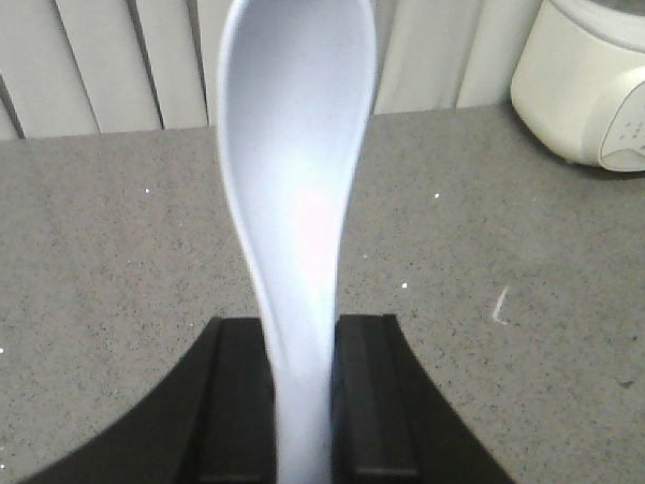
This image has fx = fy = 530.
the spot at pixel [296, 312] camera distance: 10 centimeters
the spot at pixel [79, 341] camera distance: 48 centimeters
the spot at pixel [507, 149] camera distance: 71 centimeters
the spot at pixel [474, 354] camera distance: 50 centimeters
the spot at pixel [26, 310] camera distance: 50 centimeters
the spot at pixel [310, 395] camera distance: 10 centimeters
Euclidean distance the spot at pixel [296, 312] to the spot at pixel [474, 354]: 43 centimeters
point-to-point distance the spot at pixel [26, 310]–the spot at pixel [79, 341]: 7 centimeters
